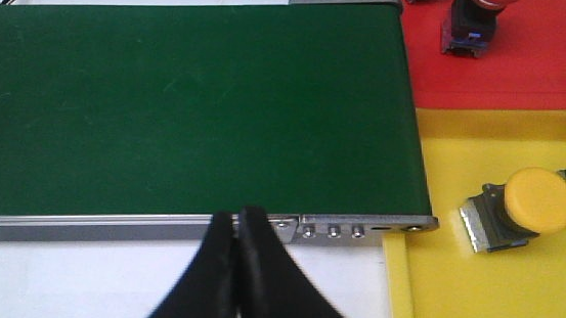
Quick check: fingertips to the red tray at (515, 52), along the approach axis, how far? about 12.0 inches
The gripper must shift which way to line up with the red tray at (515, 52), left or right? right
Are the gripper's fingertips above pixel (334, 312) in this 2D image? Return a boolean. true
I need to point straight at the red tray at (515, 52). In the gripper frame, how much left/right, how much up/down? right: 8.7 inches / down: 1.1 inches
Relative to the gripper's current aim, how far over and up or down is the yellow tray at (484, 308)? right: 6.2 inches / down: 6.5 inches
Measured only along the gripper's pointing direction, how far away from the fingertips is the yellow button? about 5.9 inches
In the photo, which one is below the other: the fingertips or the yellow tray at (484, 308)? the yellow tray at (484, 308)
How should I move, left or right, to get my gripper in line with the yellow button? right
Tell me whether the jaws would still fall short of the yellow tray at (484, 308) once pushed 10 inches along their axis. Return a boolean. false
